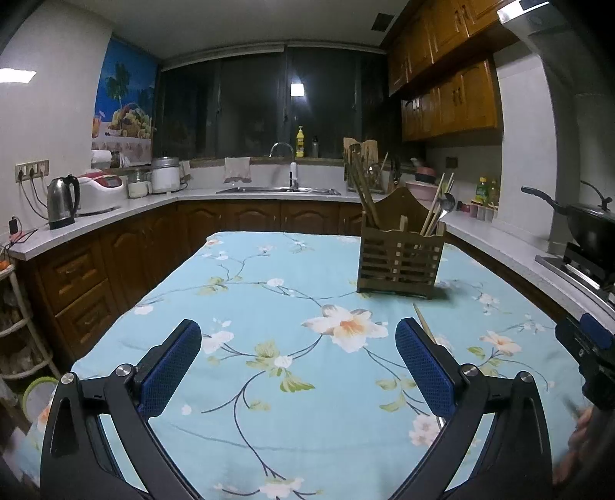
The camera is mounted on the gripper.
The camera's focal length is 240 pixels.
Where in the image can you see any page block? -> I don't see any page block in this image.
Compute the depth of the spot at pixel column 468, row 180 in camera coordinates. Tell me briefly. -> 1.27 m or so.
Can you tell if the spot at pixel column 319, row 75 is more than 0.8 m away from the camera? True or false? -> true
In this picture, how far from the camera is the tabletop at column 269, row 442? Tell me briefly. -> 0.15 m.
